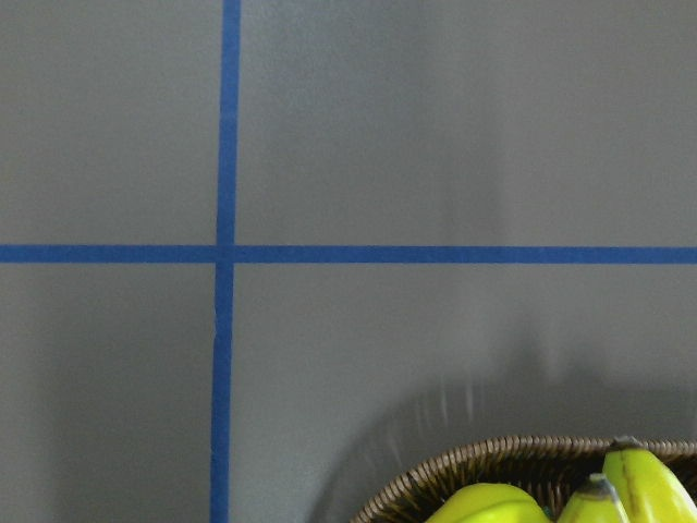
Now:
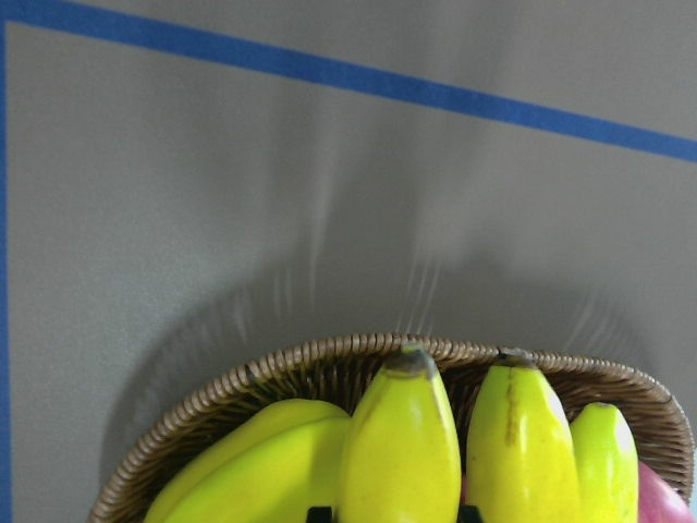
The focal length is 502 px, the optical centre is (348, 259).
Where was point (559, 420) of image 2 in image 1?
[677, 489]
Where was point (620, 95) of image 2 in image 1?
[658, 225]
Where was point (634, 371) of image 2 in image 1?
out of view
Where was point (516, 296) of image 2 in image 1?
[624, 401]
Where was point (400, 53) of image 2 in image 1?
[477, 232]
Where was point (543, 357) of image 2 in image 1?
[660, 445]
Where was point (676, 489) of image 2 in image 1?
out of view
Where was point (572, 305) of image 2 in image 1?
[681, 404]
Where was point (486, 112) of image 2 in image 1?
[551, 258]
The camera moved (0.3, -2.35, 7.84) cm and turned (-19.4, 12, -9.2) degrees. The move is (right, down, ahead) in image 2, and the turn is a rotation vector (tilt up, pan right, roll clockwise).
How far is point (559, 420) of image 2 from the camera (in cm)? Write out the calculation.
Same point in image 1: (677, 489)
Lens distortion: small
With the camera's turn undone = (677, 489) rotated by (19.4, -12, 9.2) degrees = (501, 325)
Parallax in y = 325 − 420 = -95 px
Pixels from centre = 325 − 259 = 66 px
Depth = (focal length × move down − pixels from centre × move ahead) ÷ parallax = (502 × (-2.35) − 66 × 7.84) ÷ (-95) = (-1179.7 − 517.44) ÷ (-95) = -1697.14 ÷ (-95) = 17.9 cm
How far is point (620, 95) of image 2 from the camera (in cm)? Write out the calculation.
Same point in image 1: (658, 225)
Lens distortion: small
With the camera's turn undone = (658, 225) rotated by (19.4, -12, 9.2) degrees = (556, 99)
Parallax in x = 556 − 620 = -64 px
Pixels from centre = 556 − 348 = 208 px
Depth = (focal length × move right − pixels from centre × move ahead) ÷ parallax = (502 × 0.3 − 208 × 7.84) ÷ (-64) = (150.6 − 1630.72) ÷ (-64) = -1480.12 ÷ (-64) = 23.1 cm
